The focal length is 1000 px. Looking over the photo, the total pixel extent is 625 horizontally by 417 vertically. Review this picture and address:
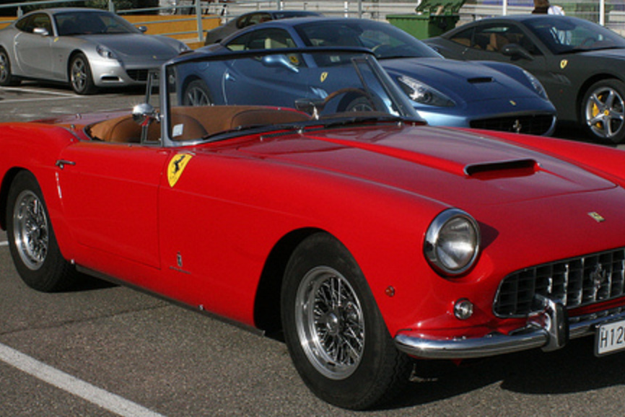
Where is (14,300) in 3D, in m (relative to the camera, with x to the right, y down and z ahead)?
(-1.63, 0.50, 5.58)

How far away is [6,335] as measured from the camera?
4.93 metres

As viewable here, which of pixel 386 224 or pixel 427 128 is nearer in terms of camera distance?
pixel 386 224

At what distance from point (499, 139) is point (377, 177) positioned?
1.29m

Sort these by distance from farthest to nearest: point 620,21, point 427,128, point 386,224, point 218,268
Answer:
point 620,21, point 427,128, point 218,268, point 386,224

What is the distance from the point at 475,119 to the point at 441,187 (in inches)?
223

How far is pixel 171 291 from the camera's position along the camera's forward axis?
182 inches

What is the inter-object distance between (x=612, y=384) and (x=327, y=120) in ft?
6.13

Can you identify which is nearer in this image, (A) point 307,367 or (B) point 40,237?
(A) point 307,367

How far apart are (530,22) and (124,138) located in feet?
26.0

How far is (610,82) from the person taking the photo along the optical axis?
11084 millimetres

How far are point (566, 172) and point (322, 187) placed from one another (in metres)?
1.20

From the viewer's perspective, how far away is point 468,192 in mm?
3837

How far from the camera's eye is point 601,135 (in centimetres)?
1123

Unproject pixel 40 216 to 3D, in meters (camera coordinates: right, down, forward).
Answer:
(-1.52, 0.05, 5.70)

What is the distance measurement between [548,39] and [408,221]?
29.6 ft

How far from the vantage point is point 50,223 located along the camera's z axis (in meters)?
5.50

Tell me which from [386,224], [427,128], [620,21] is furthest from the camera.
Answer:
[620,21]

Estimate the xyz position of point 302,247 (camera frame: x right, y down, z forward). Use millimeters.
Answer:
(-37, 149, 3885)

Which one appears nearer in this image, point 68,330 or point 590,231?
point 590,231

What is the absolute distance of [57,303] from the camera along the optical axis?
18.1ft

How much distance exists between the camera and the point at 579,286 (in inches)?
146

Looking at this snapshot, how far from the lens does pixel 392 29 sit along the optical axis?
36.7 ft
